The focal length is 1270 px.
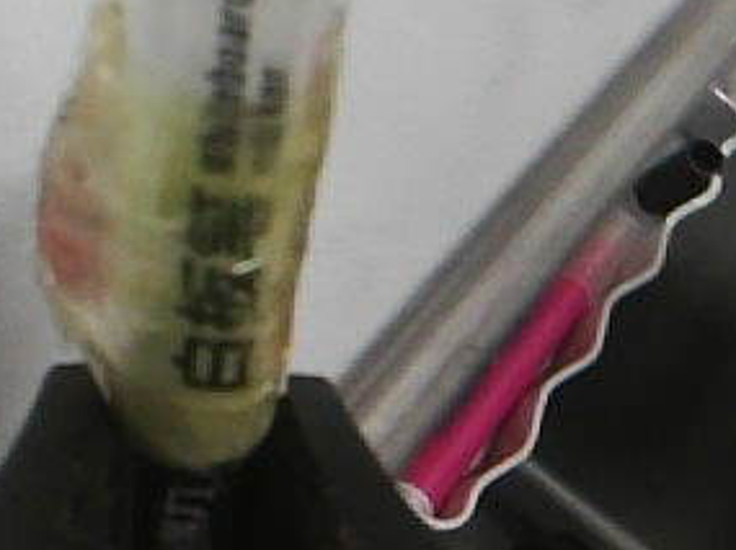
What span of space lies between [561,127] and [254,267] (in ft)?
0.513

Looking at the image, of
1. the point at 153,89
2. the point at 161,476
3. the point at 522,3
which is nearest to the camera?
the point at 153,89

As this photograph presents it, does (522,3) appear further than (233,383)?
Yes

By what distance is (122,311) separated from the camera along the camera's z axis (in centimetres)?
9.6

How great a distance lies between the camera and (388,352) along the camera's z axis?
214 mm

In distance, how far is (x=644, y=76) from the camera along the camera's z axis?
256 millimetres

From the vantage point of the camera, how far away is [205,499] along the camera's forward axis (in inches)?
4.29

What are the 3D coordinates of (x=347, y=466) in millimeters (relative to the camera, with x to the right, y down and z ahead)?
(-2, 14, 98)

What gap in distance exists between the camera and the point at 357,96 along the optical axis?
0.653ft

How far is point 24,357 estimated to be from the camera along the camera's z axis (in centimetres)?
16.3

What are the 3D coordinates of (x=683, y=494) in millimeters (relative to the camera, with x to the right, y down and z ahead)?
(237, 164, 1061)

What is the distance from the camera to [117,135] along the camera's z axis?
0.088 m

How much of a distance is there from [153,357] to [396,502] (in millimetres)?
21

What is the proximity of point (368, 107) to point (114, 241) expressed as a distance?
0.112 metres

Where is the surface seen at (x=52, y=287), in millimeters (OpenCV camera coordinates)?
(-27, 1, 108)

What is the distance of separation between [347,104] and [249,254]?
11.0 cm

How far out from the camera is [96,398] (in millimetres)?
105

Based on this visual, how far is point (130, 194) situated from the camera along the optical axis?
8.9cm

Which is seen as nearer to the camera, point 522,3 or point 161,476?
point 161,476

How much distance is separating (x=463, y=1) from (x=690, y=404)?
0.884m

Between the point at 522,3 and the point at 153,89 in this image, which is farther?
the point at 522,3

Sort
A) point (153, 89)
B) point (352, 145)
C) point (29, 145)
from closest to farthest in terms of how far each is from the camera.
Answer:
point (153, 89) → point (29, 145) → point (352, 145)

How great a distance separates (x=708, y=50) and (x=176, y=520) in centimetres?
19.1
